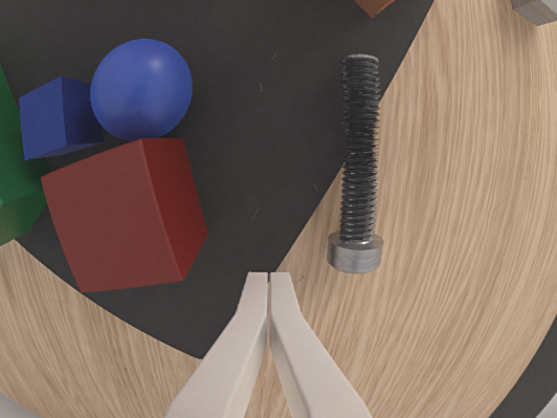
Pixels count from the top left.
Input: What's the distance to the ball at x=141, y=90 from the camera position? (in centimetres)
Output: The ball at x=141, y=90 sits about 7.0 cm away.
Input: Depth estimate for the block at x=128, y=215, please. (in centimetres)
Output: 7.2 cm, roughly.
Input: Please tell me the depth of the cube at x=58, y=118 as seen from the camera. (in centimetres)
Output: 7.7 cm.
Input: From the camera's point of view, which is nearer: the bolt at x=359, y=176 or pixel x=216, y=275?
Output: The bolt at x=359, y=176 is nearer the lens.
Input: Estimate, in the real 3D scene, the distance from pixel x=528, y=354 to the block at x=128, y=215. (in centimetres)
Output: 39.7 cm
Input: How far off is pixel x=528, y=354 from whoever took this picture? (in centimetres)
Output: 18.6 cm.
